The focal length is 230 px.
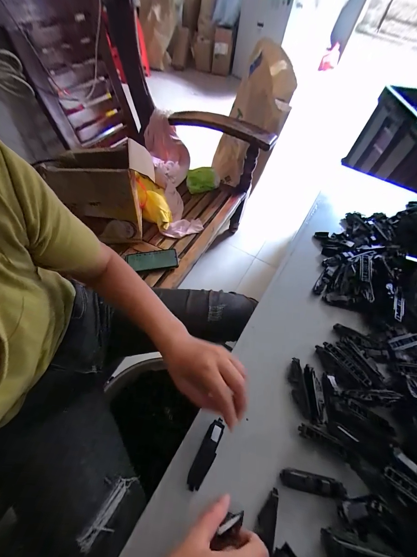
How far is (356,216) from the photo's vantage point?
1.863 feet

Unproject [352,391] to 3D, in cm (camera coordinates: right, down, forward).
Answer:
(21.2, 16.6, 33.8)

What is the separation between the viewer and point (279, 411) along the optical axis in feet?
1.08

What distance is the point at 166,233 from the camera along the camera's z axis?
84.0 centimetres

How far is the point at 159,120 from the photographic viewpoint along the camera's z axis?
102.4 cm

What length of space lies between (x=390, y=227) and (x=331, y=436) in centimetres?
48.9

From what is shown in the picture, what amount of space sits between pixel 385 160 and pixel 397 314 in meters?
0.91

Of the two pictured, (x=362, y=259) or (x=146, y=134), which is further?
(x=146, y=134)

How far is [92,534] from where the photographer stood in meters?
0.31

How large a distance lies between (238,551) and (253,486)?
0.07 meters

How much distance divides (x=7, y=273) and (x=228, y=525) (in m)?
0.35

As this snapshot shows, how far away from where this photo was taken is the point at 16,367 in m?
0.24

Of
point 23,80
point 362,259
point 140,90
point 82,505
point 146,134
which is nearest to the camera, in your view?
point 82,505

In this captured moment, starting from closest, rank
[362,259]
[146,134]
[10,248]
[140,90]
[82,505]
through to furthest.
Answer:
[10,248] → [82,505] → [362,259] → [140,90] → [146,134]

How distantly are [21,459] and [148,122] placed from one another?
4.043 feet

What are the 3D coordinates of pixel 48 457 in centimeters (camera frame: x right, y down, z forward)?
(-25.3, 28.2, 34.5)

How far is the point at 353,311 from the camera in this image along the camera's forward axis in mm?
422

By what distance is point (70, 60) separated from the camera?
672 millimetres

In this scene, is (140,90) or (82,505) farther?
(140,90)

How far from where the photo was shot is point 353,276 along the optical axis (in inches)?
17.78

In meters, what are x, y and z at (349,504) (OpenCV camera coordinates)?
(0.161, 0.258, 0.259)

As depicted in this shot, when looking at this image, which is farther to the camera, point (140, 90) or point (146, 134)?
point (146, 134)

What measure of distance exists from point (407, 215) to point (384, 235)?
3.41 inches
